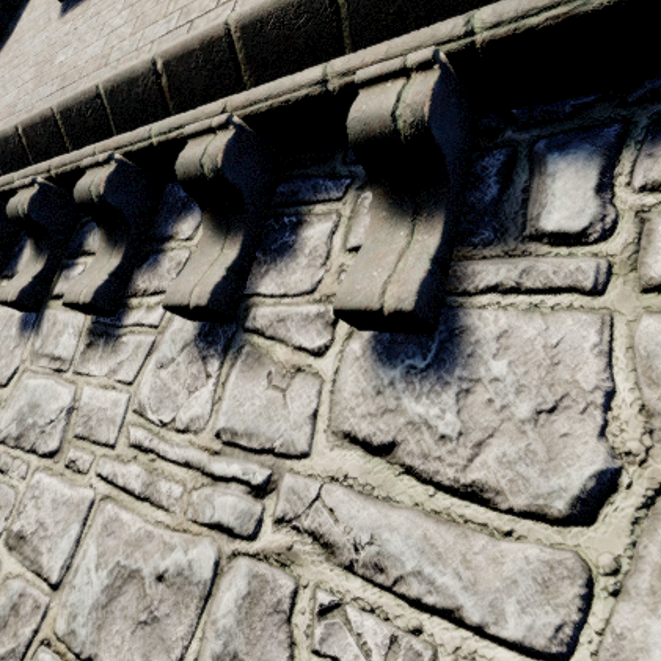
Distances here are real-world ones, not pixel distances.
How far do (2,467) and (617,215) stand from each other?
133 inches

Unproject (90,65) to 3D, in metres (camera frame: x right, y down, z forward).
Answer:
(-1.60, -1.79, 3.52)

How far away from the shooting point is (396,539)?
1.44 m

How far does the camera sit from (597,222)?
1.36m

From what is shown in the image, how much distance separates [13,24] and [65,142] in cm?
350

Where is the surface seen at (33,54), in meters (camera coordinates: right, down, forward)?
(-2.59, -2.45, 4.65)

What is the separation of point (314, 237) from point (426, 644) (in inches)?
57.6

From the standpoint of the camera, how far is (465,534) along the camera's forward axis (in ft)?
4.33

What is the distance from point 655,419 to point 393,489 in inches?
28.9

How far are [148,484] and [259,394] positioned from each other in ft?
2.20

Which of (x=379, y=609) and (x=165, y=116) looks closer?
(x=379, y=609)

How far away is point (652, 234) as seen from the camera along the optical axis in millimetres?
1251

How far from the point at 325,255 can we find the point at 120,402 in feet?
4.30

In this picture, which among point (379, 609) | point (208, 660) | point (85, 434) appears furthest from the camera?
point (85, 434)

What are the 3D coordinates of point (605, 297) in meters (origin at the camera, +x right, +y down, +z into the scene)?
(0.74, -0.09, 1.28)

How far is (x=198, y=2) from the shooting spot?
8.98 feet

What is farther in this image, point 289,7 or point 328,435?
point 289,7

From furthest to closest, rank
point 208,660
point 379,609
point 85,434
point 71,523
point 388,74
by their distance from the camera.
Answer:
point 85,434, point 71,523, point 208,660, point 388,74, point 379,609

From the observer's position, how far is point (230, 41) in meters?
2.31

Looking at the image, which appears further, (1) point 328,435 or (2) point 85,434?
(2) point 85,434

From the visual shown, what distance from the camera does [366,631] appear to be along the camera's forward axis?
4.62 feet

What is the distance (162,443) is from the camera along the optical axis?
2.26 m

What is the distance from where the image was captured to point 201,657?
1741mm
